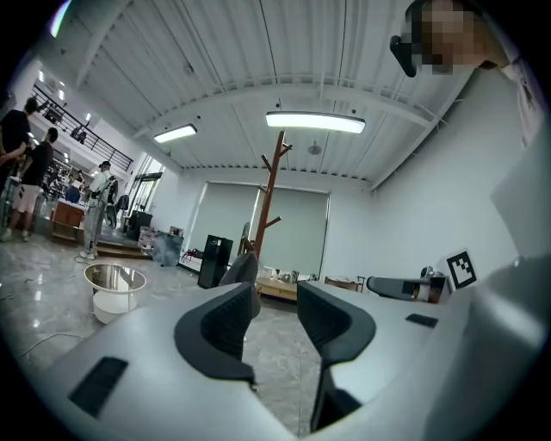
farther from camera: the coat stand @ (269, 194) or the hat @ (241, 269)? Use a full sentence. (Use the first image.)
Comparing how far the coat stand @ (269, 194) and the hat @ (241, 269) are from the camera, the farther is the coat stand.
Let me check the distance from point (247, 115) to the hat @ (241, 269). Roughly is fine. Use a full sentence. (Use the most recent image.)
The distance separating point (247, 115) and the hat @ (241, 269) is roughly 223 centimeters.
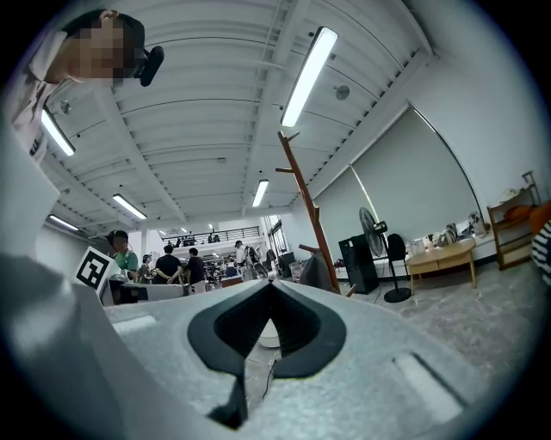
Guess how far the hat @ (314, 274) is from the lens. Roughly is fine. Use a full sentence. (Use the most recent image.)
From the lens, the hat @ (314, 274) is about 44 centimeters away.
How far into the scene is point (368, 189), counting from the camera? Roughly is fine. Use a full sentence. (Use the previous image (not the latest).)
Point (368, 189) has a depth from the camera of 265 centimeters.
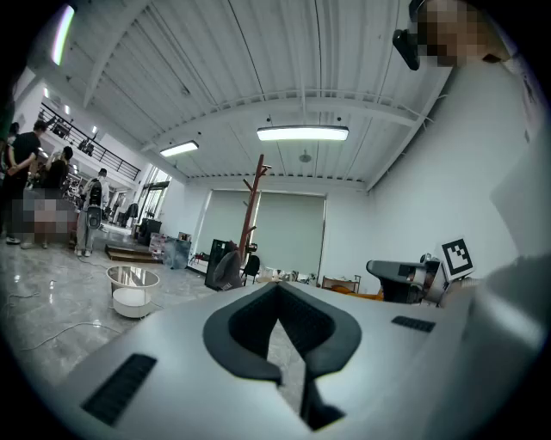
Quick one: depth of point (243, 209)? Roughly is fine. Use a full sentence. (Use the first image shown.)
The z-distance from the camera to point (243, 209) is 326 centimeters.
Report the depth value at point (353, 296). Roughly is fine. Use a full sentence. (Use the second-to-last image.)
The z-distance from the camera to point (353, 296) is 190 centimeters.
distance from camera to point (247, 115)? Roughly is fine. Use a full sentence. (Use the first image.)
Point (247, 115) lies at roughly 170 centimeters from the camera.
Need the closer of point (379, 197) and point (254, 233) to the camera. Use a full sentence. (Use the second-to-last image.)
Of point (254, 233) and point (379, 197), the one nearer the lens is point (379, 197).
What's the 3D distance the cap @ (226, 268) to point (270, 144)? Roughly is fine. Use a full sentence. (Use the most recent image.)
Measured in 3D, the distance from the cap @ (226, 268) to point (270, 144) is 231 centimeters.
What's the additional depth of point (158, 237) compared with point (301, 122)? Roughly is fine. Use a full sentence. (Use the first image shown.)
The extra depth of point (158, 237) over point (301, 122) is 127 centimeters.
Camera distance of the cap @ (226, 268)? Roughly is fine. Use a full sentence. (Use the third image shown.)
Along the camera's viewing axis, the cap @ (226, 268) is 65 centimeters out.
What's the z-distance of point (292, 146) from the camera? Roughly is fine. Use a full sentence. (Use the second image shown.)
Measured from the camera, point (292, 146) is 228 centimeters away.
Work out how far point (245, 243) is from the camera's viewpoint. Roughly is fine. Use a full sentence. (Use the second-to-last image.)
Along the camera's viewing axis, point (245, 243) is 475 centimeters out.
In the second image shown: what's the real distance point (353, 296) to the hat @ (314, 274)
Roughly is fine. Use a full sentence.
Measured in 3D, the distance from point (353, 296) to the hat @ (314, 274) is 227 centimeters.
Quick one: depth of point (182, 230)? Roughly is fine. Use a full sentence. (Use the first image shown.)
Point (182, 230) lies at roughly 305 centimeters from the camera.
